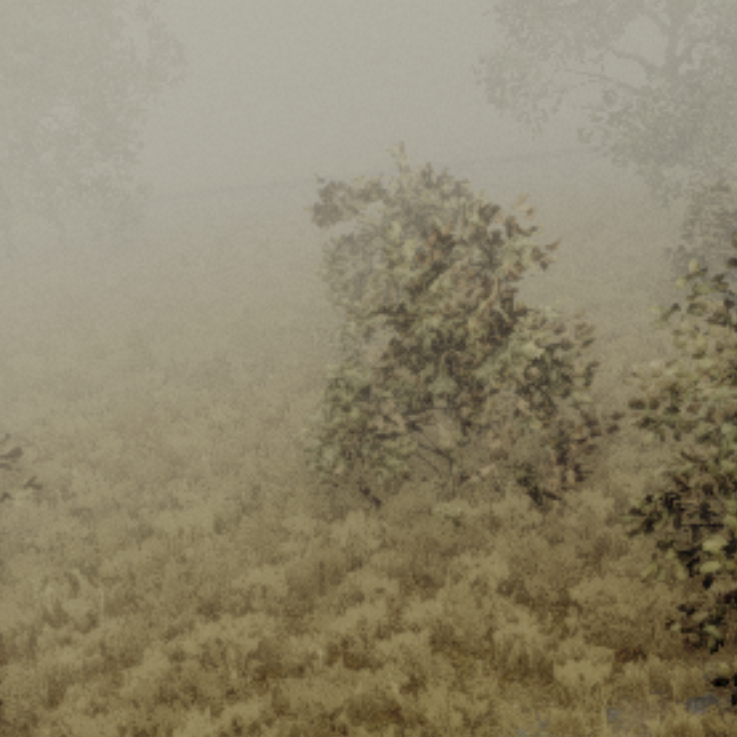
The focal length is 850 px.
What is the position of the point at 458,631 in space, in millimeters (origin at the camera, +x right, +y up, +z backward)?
(813, -2396, -7366)

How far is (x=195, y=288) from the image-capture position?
22959mm

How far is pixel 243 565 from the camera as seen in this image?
855 centimetres

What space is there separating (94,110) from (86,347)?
38.0ft

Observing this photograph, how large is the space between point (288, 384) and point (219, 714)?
8474 mm

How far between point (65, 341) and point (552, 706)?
15.4 metres

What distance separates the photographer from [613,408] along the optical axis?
12.2 metres

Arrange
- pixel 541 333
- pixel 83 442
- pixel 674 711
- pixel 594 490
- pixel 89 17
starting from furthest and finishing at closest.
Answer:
1. pixel 89 17
2. pixel 83 442
3. pixel 594 490
4. pixel 541 333
5. pixel 674 711

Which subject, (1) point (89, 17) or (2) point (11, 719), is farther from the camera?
(1) point (89, 17)

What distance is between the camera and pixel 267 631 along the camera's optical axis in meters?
7.60

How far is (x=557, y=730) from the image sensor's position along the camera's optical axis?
6282mm

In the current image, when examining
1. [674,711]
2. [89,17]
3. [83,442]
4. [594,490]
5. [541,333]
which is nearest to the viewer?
[674,711]

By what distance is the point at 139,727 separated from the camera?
21.2 feet

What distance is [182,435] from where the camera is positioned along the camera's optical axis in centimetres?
1263

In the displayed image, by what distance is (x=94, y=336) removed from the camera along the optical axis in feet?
62.6

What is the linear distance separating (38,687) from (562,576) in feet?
16.2

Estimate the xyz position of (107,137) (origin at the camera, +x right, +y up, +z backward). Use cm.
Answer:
(-831, 704, -2882)

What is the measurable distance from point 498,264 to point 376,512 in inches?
130

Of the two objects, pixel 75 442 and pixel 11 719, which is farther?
pixel 75 442

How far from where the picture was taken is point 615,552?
8.95 meters

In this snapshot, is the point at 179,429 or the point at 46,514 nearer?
the point at 46,514

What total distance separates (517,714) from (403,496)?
376 centimetres
